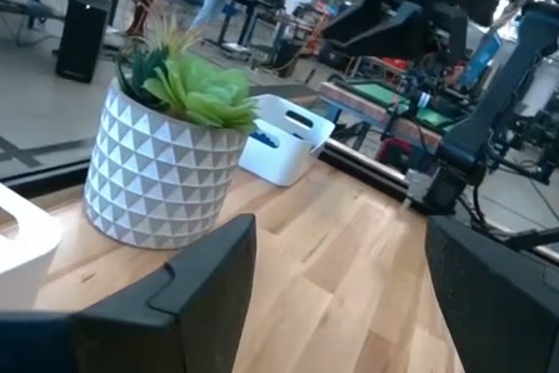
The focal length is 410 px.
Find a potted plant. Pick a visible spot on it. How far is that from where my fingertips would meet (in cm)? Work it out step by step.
Where the fingertips would meet: pixel (349, 236), depth ≈ 11.0 cm
Potted plant: pixel (179, 110), depth ≈ 32.9 cm
Forward = object depth - fingertip depth = 32.9 - 11.0 = 21.9 cm
Right of the fingertips ≈ -11.7 cm
Down from the fingertips ≈ -6.3 cm
Total distance = √(forward² + right² + down²) = √(21.9² + (-11.7)² + (-6.3)²) = 25.6 cm
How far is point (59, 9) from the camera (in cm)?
365.5
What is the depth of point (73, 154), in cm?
218.3
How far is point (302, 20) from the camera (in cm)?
501.4
